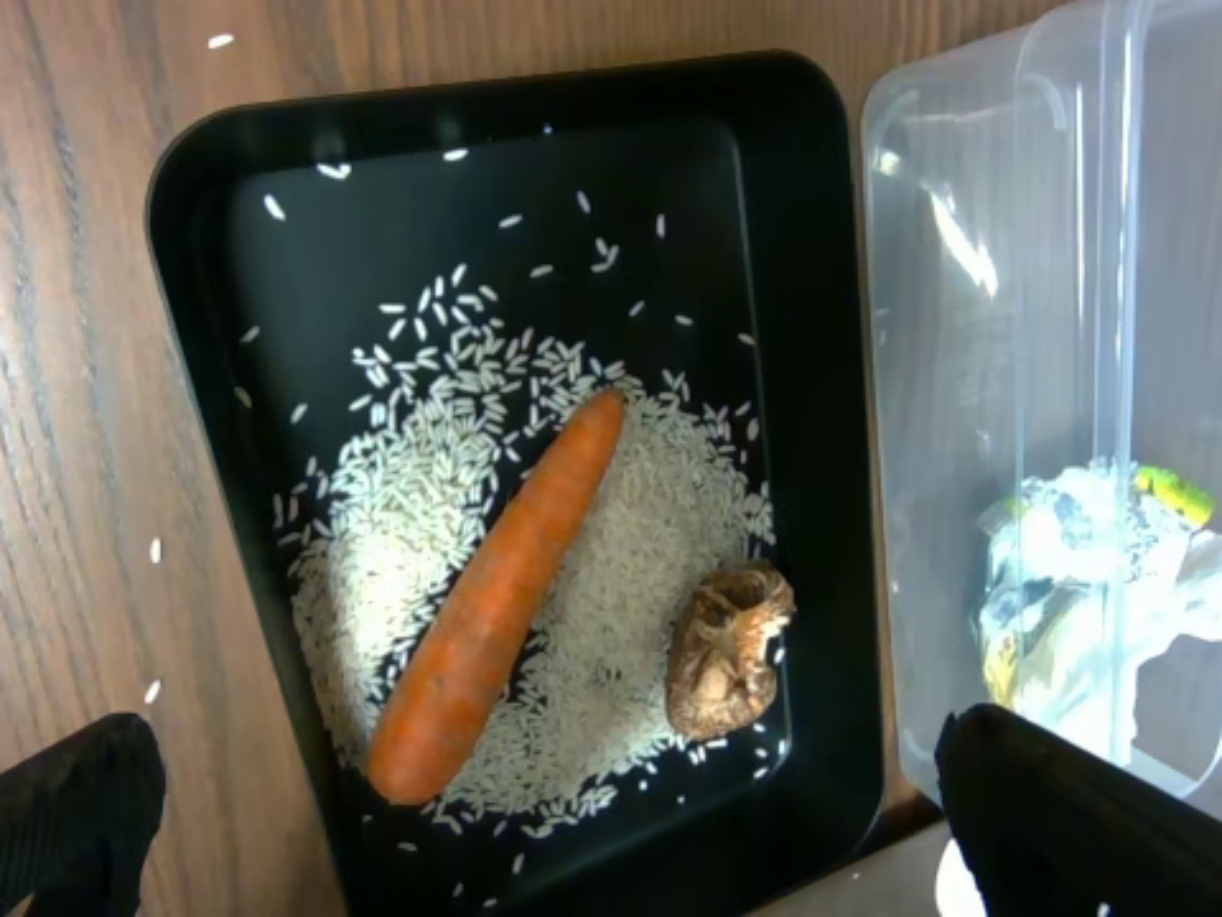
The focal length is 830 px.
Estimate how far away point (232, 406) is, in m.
0.216
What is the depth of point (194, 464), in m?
0.218
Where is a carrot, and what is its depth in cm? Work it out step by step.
Pixel: (459, 671)
Edge pixels: (389, 800), (613, 391)
Apparent span = sqrt((613 - 389)^2 + (800 - 391)^2) = 466 px
Physical span ≈ 13.4 cm
Distance = focal length * physical span / apparent span = 830 * 13.4 / 466 = 23.9 cm
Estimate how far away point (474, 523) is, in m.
0.249
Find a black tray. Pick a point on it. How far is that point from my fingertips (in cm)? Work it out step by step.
Where the fingertips would meet: pixel (545, 753), depth ≈ 9.5 cm
Black tray: pixel (703, 141), depth ≈ 25.8 cm
Ahead = object depth - fingertip depth = 25.8 - 9.5 = 16.3 cm
Right of the fingertips ≈ 4.8 cm
Down from the fingertips ≈ -13.3 cm
Total distance = sqrt(ahead^2 + right^2 + down^2) = sqrt(16.3^2 + 4.8^2 + (-13.3)^2) = 21.6 cm
